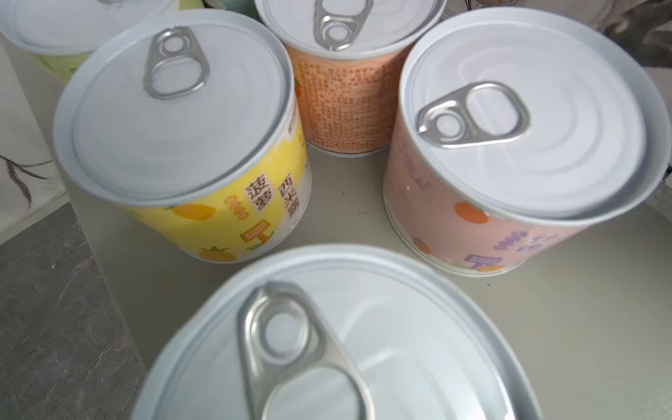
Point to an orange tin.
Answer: (x=345, y=104)
